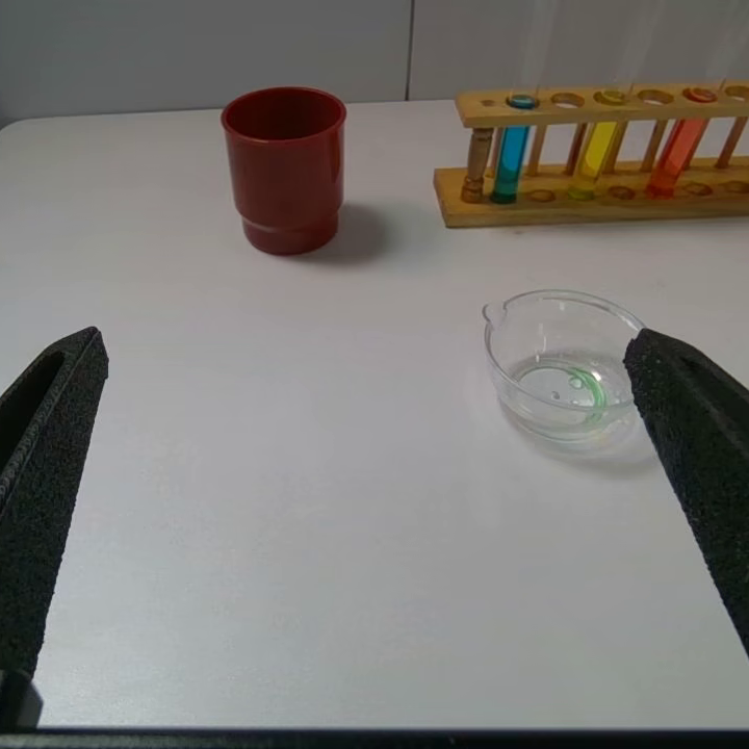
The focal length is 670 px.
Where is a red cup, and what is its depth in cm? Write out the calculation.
Location: (288, 204)
Edges: (283, 87), (283, 254)
Size in pixels = 254 - 87 = 167 px
Actual size ≈ 11.6 cm
Depth = focal length * actual size / size in pixels = 670 * 11.6 / 167 = 46.5 cm
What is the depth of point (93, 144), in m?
0.597
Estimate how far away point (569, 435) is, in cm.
35.7
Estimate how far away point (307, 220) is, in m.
0.455
